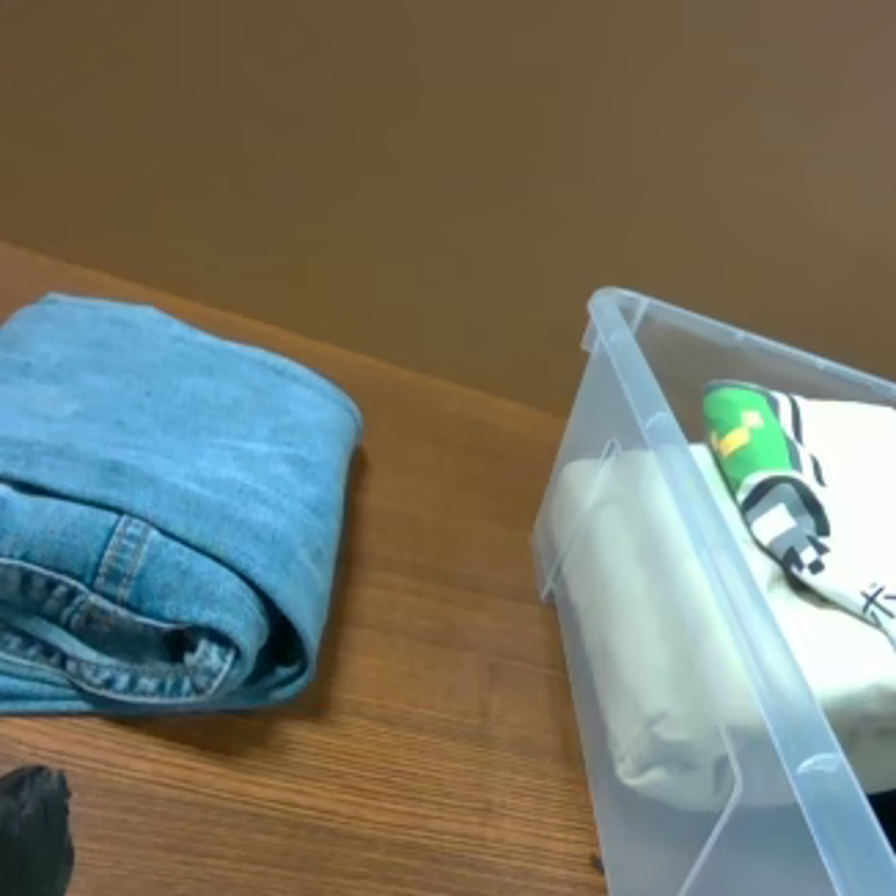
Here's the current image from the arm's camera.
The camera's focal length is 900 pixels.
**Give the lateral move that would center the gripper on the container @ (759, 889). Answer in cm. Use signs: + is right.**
+6.1

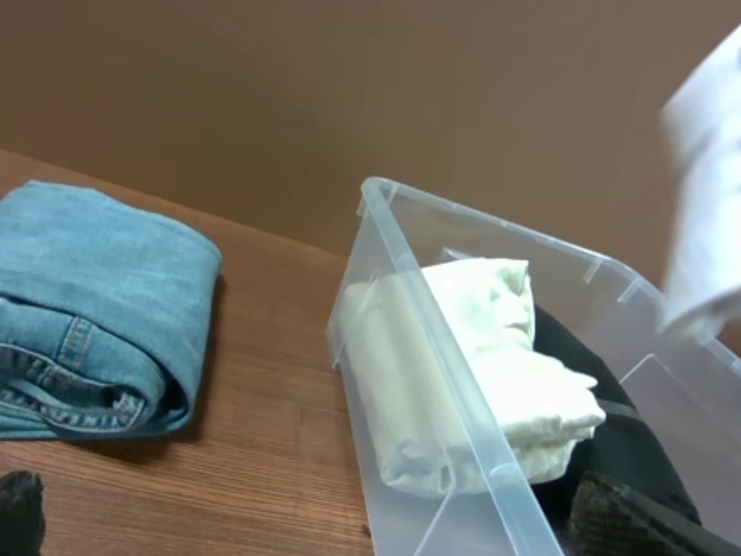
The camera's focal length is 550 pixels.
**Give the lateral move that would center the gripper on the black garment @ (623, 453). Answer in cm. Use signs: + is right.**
+18.8

